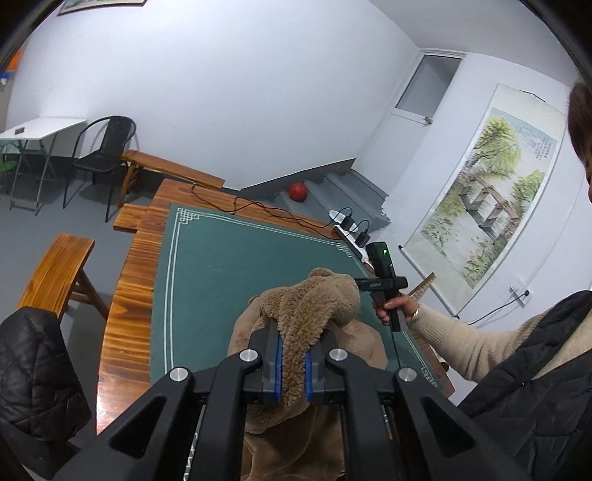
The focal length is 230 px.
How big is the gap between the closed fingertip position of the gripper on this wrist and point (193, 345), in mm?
315

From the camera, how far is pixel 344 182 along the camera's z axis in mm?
2481

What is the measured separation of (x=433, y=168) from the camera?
5.078ft

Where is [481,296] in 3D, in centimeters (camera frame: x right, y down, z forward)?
(125.4, 28.8, 108.7)

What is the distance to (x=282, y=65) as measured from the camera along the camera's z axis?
153.0 centimetres

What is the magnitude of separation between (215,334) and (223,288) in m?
0.13

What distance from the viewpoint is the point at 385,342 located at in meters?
0.58

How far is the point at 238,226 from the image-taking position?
29.23 inches

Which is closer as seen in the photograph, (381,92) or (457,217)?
(457,217)

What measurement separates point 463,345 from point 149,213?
2.944 ft

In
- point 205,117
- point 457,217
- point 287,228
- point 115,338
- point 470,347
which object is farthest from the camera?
point 205,117

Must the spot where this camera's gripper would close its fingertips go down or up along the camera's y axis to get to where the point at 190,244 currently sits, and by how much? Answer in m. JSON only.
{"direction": "up", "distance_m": 0.056}

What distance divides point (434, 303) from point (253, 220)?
1.41 metres

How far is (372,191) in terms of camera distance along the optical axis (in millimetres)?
2157

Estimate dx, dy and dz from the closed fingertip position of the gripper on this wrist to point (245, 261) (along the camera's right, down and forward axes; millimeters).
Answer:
(-127, -9, 487)

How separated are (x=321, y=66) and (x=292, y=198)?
1.44m

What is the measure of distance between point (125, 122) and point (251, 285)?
6.447ft

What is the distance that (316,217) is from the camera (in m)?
2.15

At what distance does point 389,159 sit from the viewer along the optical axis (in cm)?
203.5

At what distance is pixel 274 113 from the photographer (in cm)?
184.1

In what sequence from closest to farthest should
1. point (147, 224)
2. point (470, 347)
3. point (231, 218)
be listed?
1. point (470, 347)
2. point (147, 224)
3. point (231, 218)

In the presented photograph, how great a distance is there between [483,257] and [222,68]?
2475 millimetres

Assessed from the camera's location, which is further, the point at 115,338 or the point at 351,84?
the point at 351,84

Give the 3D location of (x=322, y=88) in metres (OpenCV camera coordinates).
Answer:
(0.299, -1.595, 1.786)

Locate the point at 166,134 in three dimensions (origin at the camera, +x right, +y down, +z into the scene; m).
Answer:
(-1.114, -1.053, 1.606)

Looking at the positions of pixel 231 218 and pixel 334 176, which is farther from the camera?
pixel 334 176

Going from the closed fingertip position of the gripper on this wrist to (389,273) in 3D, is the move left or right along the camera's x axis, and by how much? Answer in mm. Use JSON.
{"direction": "right", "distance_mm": 210}
